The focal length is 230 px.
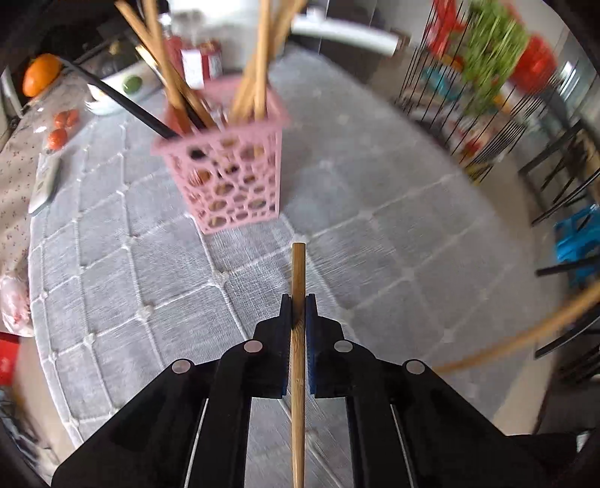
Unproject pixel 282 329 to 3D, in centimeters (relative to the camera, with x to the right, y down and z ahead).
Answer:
(-0.7, 3.6, 9.3)

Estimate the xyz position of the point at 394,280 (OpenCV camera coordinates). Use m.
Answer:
(0.080, 0.030, 0.183)

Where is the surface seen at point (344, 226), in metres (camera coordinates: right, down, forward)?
(0.039, -0.017, 0.201)

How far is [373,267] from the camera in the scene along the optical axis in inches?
7.33

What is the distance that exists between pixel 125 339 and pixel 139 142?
23.3 cm

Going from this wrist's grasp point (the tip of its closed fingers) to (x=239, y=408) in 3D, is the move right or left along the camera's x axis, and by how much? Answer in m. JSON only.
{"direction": "left", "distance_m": 0.017}

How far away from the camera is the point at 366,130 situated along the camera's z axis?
0.876 feet

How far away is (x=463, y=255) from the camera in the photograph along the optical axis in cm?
20.0

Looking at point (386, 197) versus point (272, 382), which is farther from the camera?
point (386, 197)

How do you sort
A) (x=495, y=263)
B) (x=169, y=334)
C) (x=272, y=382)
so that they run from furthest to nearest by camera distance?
(x=495, y=263) > (x=169, y=334) > (x=272, y=382)

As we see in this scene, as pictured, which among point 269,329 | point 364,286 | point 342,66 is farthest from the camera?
point 342,66

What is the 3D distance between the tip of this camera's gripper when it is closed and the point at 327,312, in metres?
0.045

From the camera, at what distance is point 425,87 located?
0.404 m

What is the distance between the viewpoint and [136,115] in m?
0.080

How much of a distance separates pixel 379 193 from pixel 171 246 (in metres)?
0.203

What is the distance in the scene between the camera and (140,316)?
14.6 centimetres

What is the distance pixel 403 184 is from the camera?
0.233 meters

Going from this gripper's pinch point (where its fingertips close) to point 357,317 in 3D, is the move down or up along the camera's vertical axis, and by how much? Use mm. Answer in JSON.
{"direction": "down", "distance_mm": 20}

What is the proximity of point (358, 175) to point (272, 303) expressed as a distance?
0.513 feet

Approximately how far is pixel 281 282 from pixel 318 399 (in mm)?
93

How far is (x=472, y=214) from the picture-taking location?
0.227 meters

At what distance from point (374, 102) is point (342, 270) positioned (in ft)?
0.951

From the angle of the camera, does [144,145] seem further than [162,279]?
Yes

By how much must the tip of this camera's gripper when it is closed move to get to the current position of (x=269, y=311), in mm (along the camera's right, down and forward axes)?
(-22, 13, 33)

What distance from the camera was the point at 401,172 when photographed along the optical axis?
0.241m

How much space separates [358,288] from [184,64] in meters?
0.349

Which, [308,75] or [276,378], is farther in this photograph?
[308,75]
